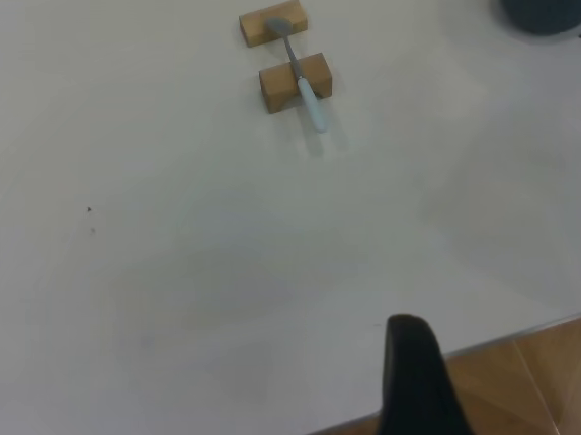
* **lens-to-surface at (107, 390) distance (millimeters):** 456
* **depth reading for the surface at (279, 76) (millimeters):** 535
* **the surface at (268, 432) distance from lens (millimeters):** 436
